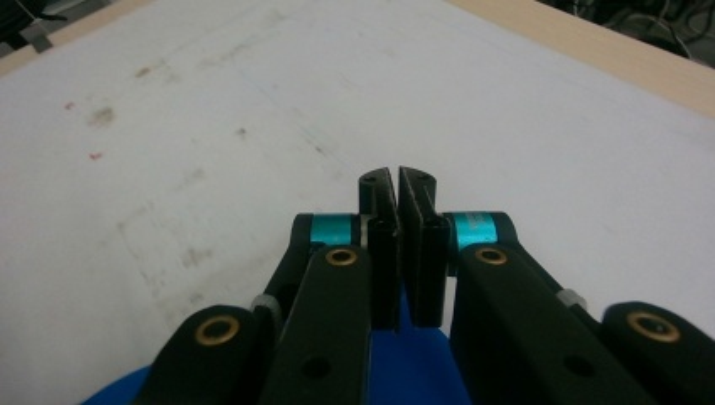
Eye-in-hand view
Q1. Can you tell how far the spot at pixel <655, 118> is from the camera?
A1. Roughly 258 millimeters

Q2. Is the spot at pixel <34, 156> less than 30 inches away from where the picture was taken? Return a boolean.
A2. True

